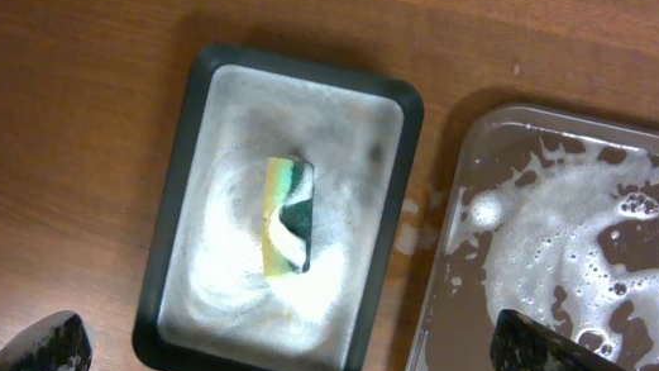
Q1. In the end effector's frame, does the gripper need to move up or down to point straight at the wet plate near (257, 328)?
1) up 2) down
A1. 2

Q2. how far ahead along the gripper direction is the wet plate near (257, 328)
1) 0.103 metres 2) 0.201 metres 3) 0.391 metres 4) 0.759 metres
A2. 2

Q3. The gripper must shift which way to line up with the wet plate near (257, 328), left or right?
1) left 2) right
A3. 1

